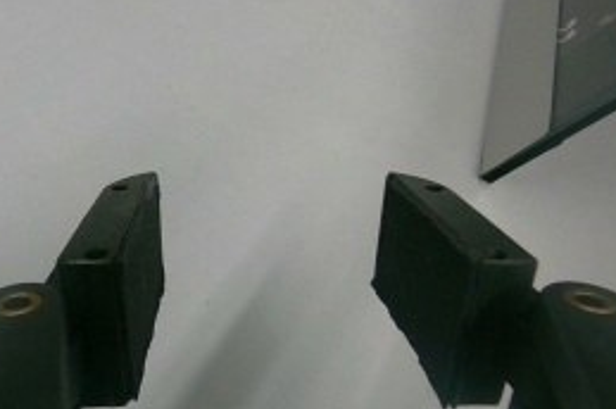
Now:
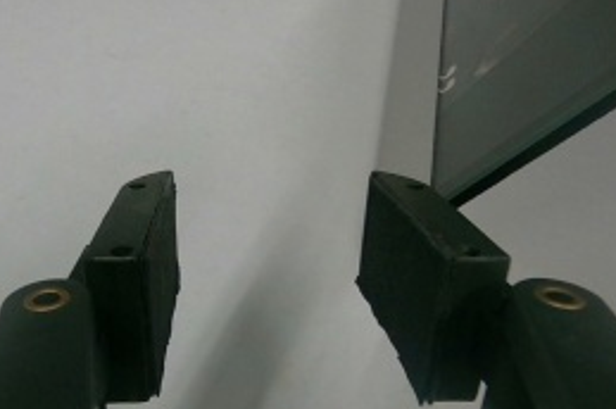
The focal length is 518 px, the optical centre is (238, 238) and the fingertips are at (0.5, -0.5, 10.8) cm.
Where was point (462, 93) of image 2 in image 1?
[584, 40]
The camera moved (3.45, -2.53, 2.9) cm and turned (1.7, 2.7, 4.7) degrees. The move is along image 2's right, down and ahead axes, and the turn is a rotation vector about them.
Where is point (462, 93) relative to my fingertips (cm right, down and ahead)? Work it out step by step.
Match in image 1: (584, 40)
Lens distortion: small
With the camera's turn undone = (584, 40) rotated by (-1.7, -2.7, -4.7) degrees = (530, 37)
Shift in x = 530 − 462 = 68 px
Pixels from centre = 530 − 238 = 292 px
Depth = (focal length × move right − pixels from centre × move ahead) ÷ shift = (518 × 3.45 − 292 × 2.9) ÷ 68 = (1787.1 − 846.8) ÷ 68 = 940.3 ÷ 68 = 13.8 cm
Right of the camera = (x − centre x) × depth ÷ focal length = (462 − 238) × 13.8 ÷ 518 = 6.0 cm
Down from the camera = (y − centre y) × depth ÷ focal length = (93 − 238) × 13.8 ÷ 518 = -3.9 cm
Offset = (right, down, depth) − fingertips = (6.0, -3.9, 13.8) − (0.5, -0.5, 10.8) = (5.5, -3.4, 3.0) cm
Between the fingers? no
